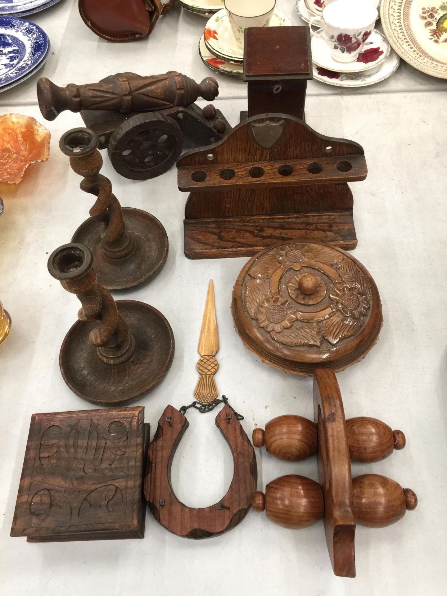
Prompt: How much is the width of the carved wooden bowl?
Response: Just about 0.199 m.

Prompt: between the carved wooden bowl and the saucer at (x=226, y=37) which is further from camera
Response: I'd go with the saucer.

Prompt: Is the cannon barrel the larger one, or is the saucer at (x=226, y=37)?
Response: The cannon barrel, by longest dimension.

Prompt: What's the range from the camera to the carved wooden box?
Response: 0.869 m or so.

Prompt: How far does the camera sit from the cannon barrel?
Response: Maybe 1.073 m.

